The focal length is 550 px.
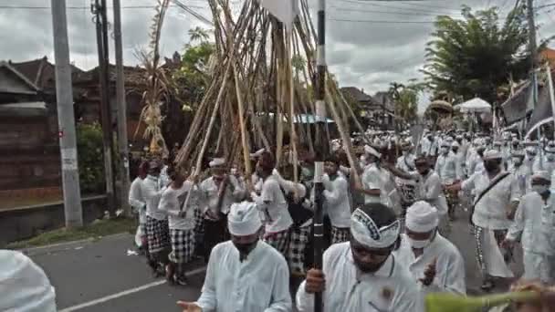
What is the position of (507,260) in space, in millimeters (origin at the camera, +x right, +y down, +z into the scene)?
(2900, 1320, 6996)

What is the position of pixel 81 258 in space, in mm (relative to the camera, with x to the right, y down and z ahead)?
(-3010, 1579, 8516)

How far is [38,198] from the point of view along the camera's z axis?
12812 millimetres

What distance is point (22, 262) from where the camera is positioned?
6.71 feet

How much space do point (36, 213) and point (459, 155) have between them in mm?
10992

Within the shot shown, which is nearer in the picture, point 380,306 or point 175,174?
point 380,306

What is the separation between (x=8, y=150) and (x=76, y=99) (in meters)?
3.23

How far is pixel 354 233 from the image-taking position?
2.75 metres

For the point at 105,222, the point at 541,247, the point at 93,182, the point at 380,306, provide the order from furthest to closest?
the point at 93,182 > the point at 105,222 > the point at 541,247 > the point at 380,306

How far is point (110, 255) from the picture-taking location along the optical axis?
28.5 feet

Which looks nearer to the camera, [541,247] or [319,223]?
[319,223]

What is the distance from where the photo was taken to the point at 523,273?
7.15 metres

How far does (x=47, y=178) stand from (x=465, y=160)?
11.0 meters

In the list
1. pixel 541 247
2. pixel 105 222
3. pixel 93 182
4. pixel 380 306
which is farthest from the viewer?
pixel 93 182

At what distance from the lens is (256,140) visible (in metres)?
6.95

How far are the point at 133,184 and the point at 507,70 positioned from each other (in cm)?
2162

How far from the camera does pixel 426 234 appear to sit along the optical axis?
3730 mm

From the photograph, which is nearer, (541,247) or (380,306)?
(380,306)

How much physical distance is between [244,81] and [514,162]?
22.1ft

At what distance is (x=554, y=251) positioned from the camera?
247 inches

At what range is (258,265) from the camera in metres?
3.46

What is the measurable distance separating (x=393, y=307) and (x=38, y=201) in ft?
38.3

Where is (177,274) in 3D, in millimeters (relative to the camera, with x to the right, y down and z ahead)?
(-1284, 1519, 7117)
